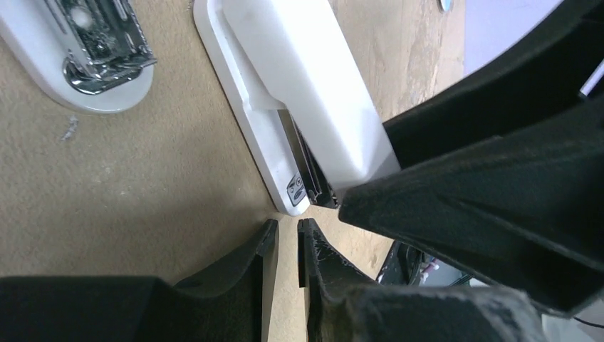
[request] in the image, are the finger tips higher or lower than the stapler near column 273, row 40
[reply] lower
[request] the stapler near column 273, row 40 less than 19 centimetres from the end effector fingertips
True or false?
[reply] true
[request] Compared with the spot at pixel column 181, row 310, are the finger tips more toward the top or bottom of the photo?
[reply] top
